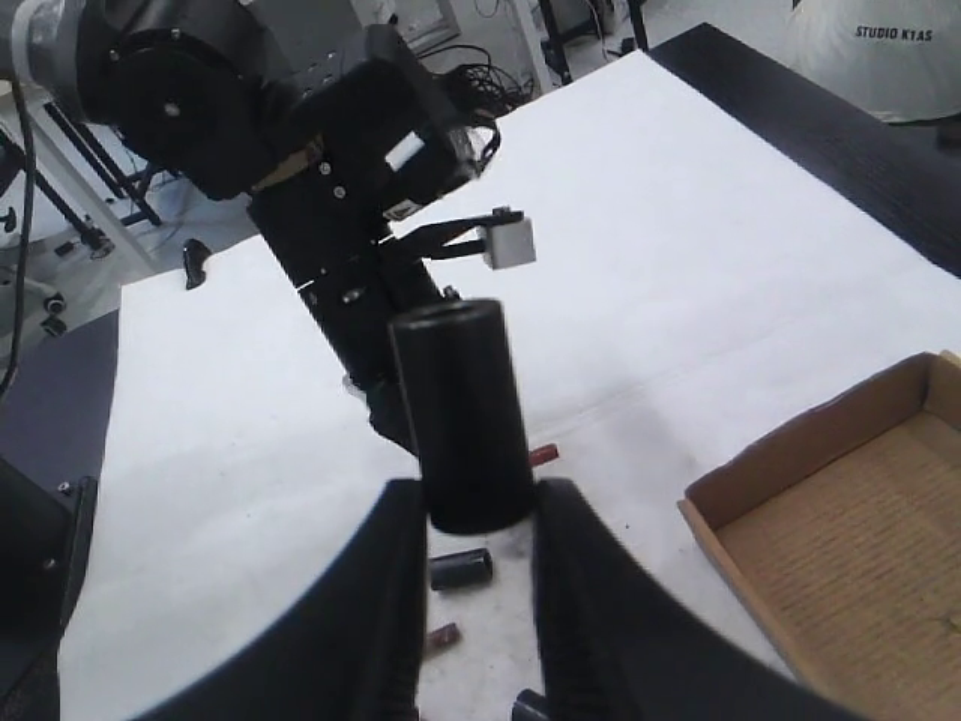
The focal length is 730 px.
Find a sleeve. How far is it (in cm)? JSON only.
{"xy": [461, 415], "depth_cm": 11.0}
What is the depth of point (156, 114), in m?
0.29
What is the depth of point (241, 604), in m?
0.45
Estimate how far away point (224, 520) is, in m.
0.51
